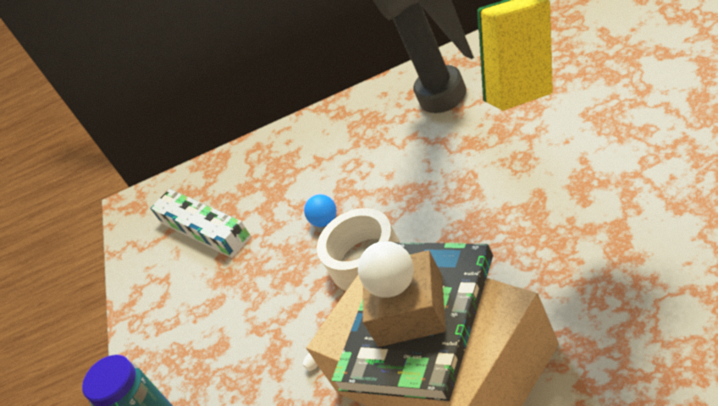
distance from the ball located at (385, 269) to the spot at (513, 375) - 18.6 centimeters
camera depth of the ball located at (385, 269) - 107.0 centimeters
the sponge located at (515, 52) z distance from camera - 109.9 centimeters
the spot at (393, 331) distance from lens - 111.1 centimeters
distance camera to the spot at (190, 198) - 155.1 centimeters
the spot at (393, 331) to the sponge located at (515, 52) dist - 31.3 centimeters
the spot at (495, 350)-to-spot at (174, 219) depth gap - 43.2 centimeters
